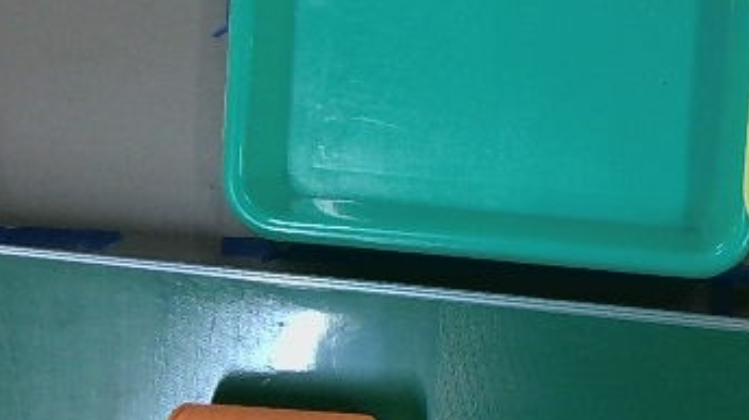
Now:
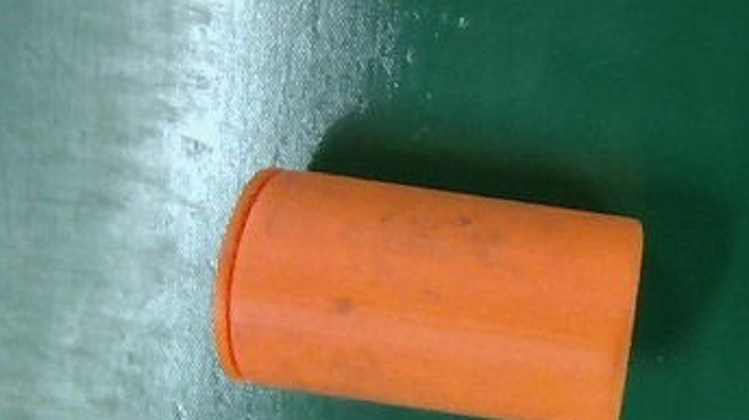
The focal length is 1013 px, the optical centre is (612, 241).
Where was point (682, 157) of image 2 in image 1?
[689, 412]
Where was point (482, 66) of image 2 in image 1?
[583, 373]
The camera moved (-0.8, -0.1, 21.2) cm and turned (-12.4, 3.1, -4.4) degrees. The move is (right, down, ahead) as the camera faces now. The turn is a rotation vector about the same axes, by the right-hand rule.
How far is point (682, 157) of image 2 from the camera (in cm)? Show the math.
Match in image 1: (689, 412)
Lens distortion: small
Corrected for the turn = (689, 412) rotated by (12.4, -3.1, 4.4) degrees = (628, 194)
Parallax in x = 628 - 682 = -54 px
Pixels from centre = 628 - 612 = 16 px
Depth = (focal length × move right - pixels from centre × move ahead) / parallax = (1013 × (-0.8) - 16 × 21.2) / (-54) = (-810.4 - 339.2) / (-54) = -1149.6 / (-54) = 21.3 cm
